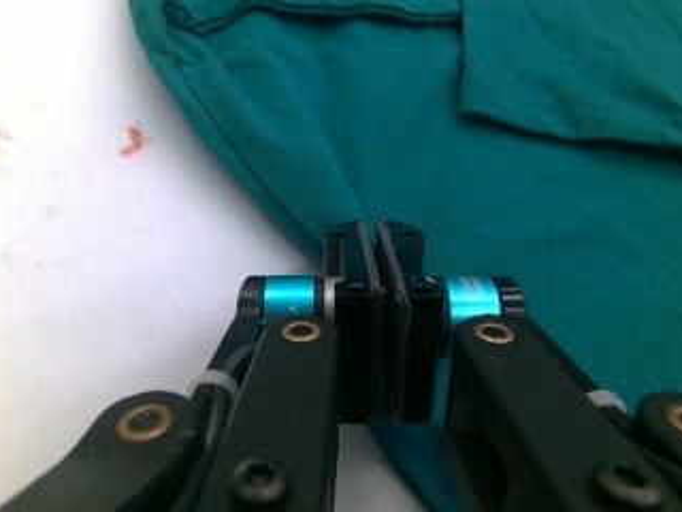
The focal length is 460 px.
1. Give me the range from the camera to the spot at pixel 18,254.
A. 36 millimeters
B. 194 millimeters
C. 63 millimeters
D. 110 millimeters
D
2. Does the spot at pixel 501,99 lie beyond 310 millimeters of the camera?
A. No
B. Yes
A
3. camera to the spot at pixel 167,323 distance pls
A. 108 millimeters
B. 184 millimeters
A
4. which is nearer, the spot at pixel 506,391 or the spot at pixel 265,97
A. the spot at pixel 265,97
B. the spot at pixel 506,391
B
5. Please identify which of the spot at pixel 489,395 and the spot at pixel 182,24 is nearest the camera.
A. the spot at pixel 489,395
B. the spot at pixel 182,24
A
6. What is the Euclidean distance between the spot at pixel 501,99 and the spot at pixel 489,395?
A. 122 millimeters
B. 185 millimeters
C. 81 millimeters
A
